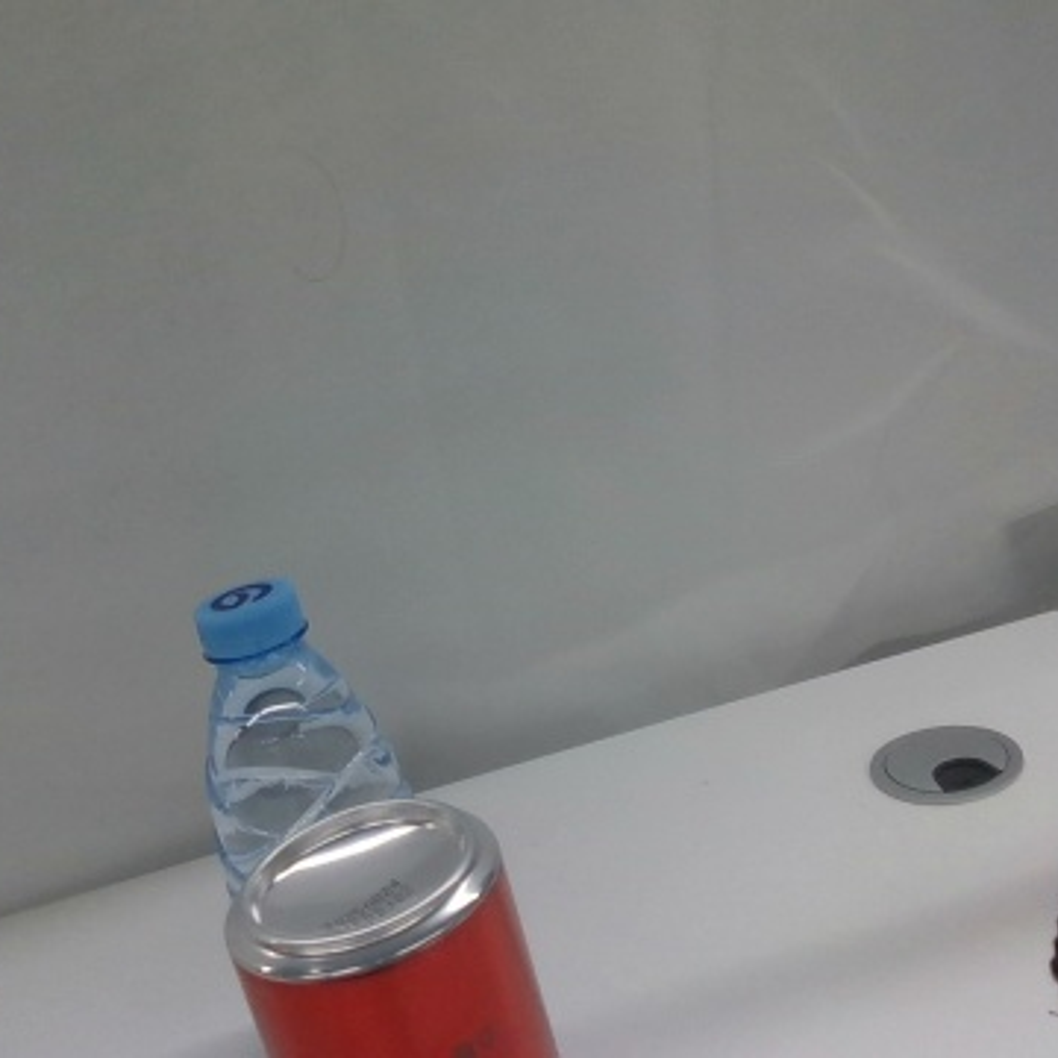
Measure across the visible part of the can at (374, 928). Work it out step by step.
Physical span ≈ 6.8 cm
Edges: (227, 928), (521, 928)
Span in the image = 521 - 227 = 294 px
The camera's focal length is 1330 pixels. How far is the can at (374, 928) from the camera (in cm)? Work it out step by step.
Depth = focal length * physical span / span in the image = 1330 * 6.8 / 294 = 30.8 cm
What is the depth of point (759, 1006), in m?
0.417
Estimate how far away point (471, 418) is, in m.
0.581
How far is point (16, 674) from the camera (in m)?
0.576
